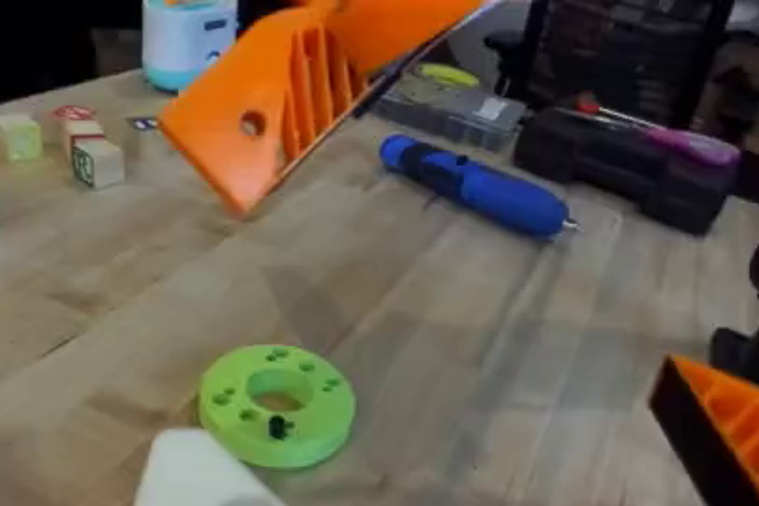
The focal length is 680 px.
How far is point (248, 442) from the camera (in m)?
0.36
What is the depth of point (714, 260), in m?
0.70
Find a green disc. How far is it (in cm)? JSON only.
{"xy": [275, 395], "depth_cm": 40.7}
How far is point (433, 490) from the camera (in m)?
0.38
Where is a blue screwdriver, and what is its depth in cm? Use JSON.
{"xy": [500, 196], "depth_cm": 65.2}
